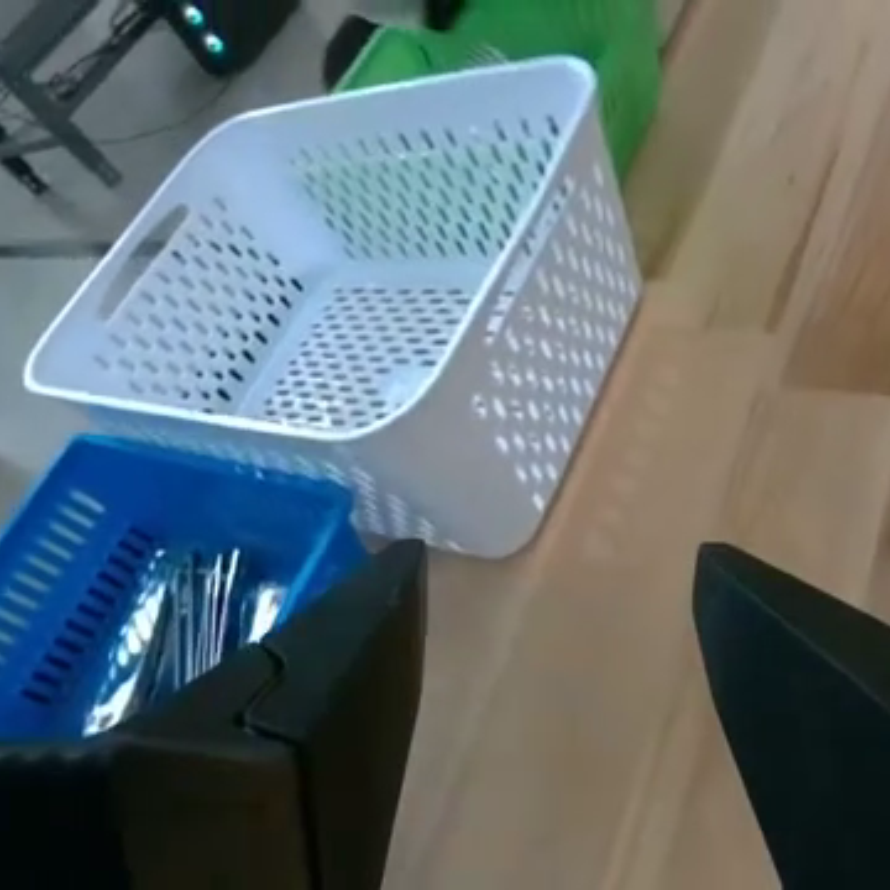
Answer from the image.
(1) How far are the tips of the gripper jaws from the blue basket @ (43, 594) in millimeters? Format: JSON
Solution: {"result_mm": 263}
